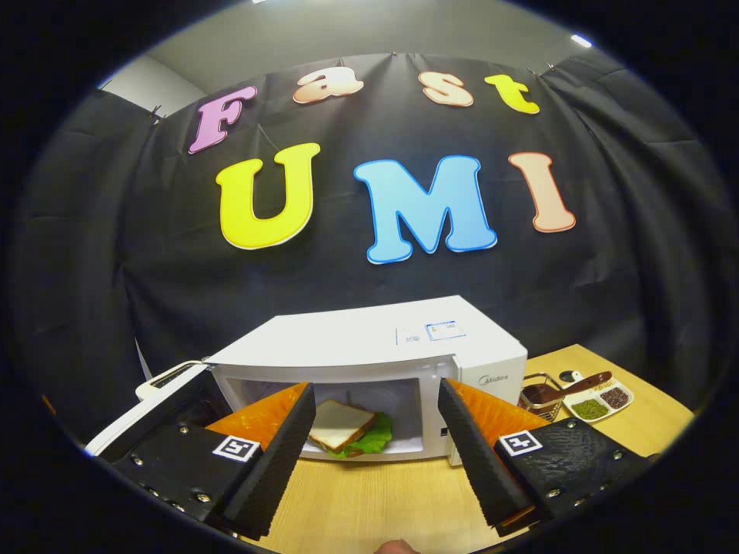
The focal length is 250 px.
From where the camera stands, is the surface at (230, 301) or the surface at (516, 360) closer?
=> The surface at (516, 360), by the look of it.
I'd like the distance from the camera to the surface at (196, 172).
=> The surface at (196, 172) sits about 59.4cm away.
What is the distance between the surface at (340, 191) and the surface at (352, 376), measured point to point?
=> ~51.1cm
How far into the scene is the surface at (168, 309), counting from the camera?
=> Roughly 58.9cm from the viewpoint.
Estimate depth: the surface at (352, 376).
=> Its depth is about 24.0cm.
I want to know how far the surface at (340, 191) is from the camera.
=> The surface at (340, 191) sits about 59.3cm away.
